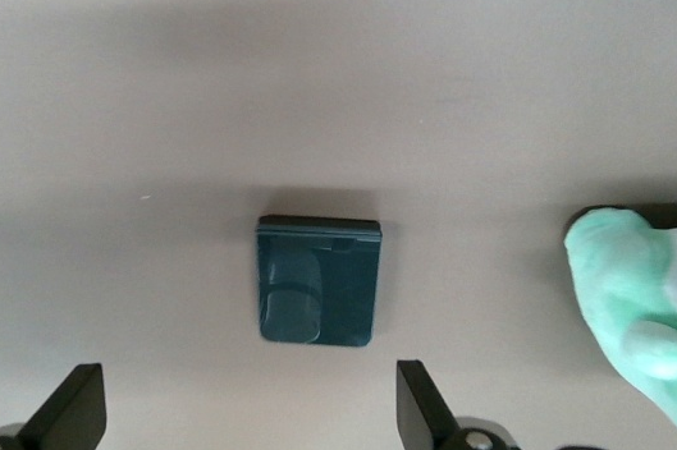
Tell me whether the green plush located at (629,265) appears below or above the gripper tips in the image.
The green plush located at (629,265) appears above the gripper tips in the image.
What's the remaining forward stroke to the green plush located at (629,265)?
About 2.4 inches, forward only.
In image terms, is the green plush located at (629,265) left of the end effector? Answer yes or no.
no
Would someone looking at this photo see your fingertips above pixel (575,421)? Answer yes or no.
Yes.
